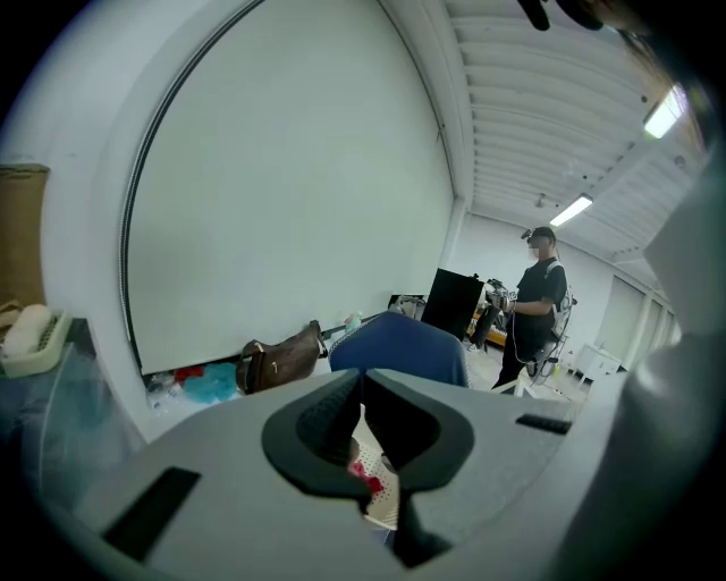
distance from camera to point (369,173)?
82.0 centimeters
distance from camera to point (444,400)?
6.1 centimeters
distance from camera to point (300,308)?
74.9 centimeters
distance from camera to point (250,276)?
51.2 centimeters
